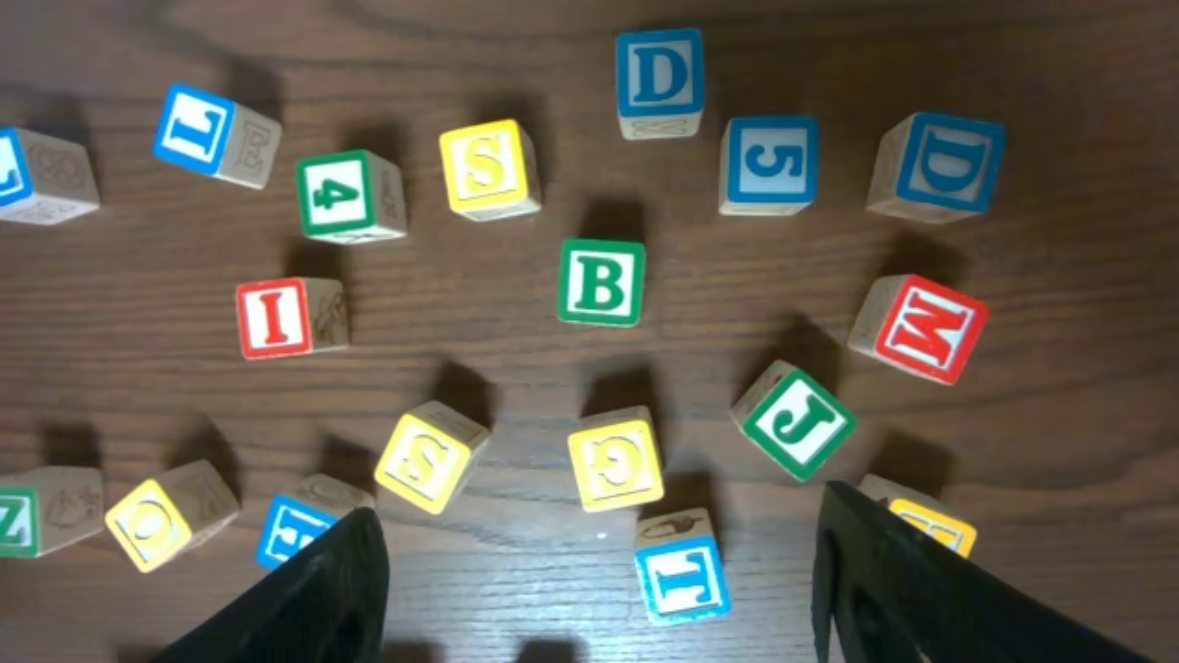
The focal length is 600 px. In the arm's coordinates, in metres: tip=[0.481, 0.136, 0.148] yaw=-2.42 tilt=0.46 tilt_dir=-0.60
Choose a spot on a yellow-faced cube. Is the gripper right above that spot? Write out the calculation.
Yellow-faced cube: at (612, 441)
Where the gripper would land: (624, 429)
Gap right in the picture: about -0.004 m
Gap up in the picture: about -0.005 m
Picture right, in the arm's axes = (cos(yaw), sin(yaw)) = (cos(-2.42), sin(-2.42)) = (-0.751, -0.661)
Picture up, in the arm's axes = (-sin(yaw), cos(yaw)) = (0.661, -0.751)
Move = gap right * picture right + gap up * picture up = -0.004 * (-0.751, -0.661) + (-0.005) * (0.661, -0.751) = (0.000, 0.006) m
Target = tip + move = (0.481, 0.136) + (0.000, 0.006) = (0.481, 0.142) m
Distance to move = sqrt(0.000^2 + 0.006^2) = 0.006 m
Lined up (within 0.02 m)? 0.006 < 0.02, so yes
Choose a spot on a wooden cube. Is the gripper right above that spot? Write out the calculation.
Wooden cube: at (177, 509)
Where the gripper would land: (624, 429)
Gap right in the picture: about -0.180 m
Gap up in the picture: about -0.038 m
Picture right, in the arm's axes = (cos(yaw), sin(yaw)) = (cos(-2.42), sin(-2.42)) = (-0.751, -0.661)
Picture up, in the arm's axes = (-sin(yaw), cos(yaw)) = (0.661, -0.751)
Move = gap right * picture right + gap up * picture up = -0.180 * (-0.751, -0.661) + (-0.038) * (0.661, -0.751) = (0.110, 0.148) m
Target = tip + move = (0.481, 0.136) + (0.110, 0.148) = (0.591, 0.284) m
Distance to move = sqrt(0.110^2 + 0.148^2) = 0.184 m
Lined up (within 0.02 m)? 0.184 >= 0.02, so no
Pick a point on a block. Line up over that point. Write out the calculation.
Block: at (940, 157)
Where the gripper would land: (624, 429)
Gap right in the picture: about 0.107 m
Gap up in the picture: about 0.095 m
Picture right, in the arm's axes = (cos(yaw), sin(yaw)) = (cos(-2.42), sin(-2.42)) = (-0.751, -0.661)
Picture up, in the arm's axes = (-sin(yaw), cos(yaw)) = (0.661, -0.751)
Move = gap right * picture right + gap up * picture up = 0.107 * (-0.751, -0.661) + 0.095 * (0.661, -0.751) = (-0.018, -0.142) m
Target = tip + move = (0.481, 0.136) + (-0.018, -0.142) = (0.463, -0.006) m
Distance to move = sqrt((-0.018)^2 + (-0.142)^2) = 0.143 m
Already lined up (within 0.02 m)? 0.143 >= 0.02, so no
